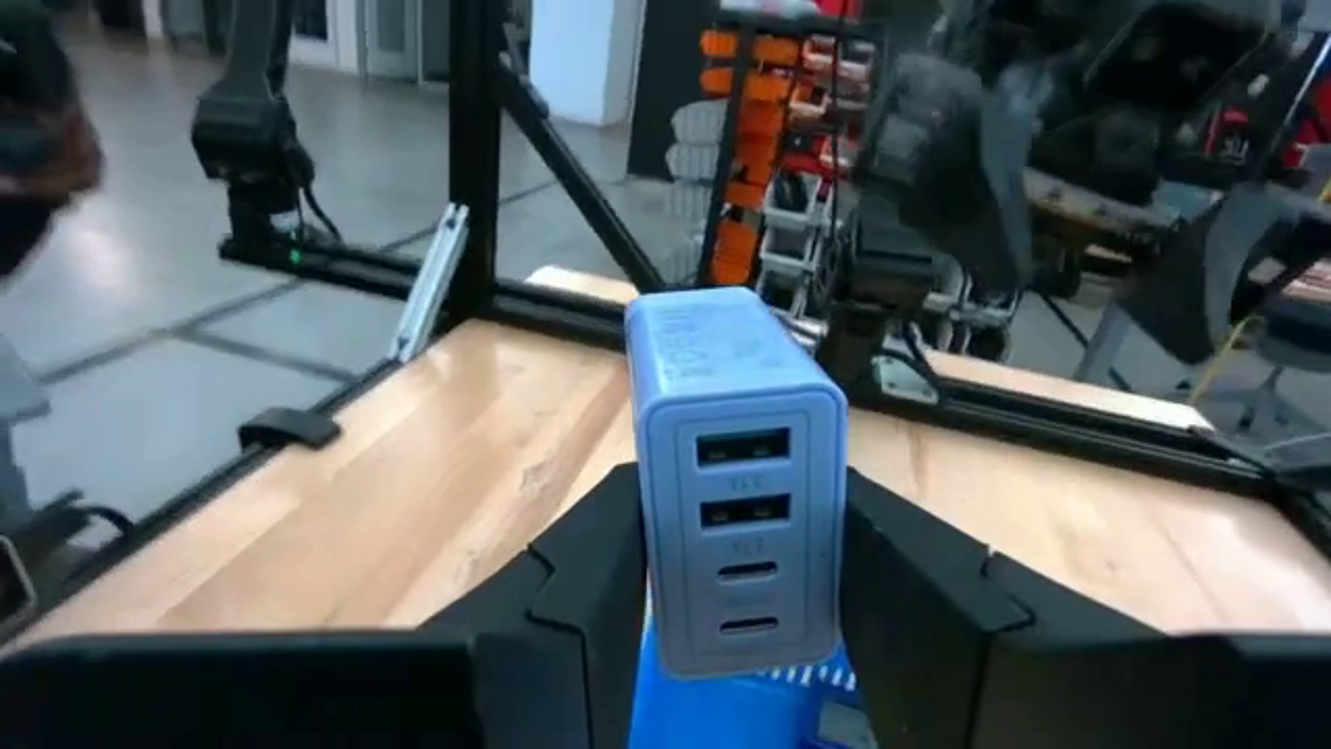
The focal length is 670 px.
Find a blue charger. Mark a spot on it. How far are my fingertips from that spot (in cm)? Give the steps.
Where the fingertips would meet: at (733, 492), depth ≈ 10.9 cm
Blue charger: at (741, 415), depth ≈ 8.2 cm
Ahead = object depth - fingertip depth = 8.2 - 10.9 = -2.7 cm
Right of the fingertips ≈ -0.2 cm
Down from the fingertips ≈ -1.4 cm
Total distance = √(ahead² + right² + down²) = √((-2.7)² + (-0.2)² + (-1.4)²) = 3.0 cm
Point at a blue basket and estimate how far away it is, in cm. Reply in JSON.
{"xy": [755, 710], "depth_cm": 30.2}
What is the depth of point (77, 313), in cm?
222.6
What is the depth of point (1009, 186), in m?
0.24
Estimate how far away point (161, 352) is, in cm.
209.1
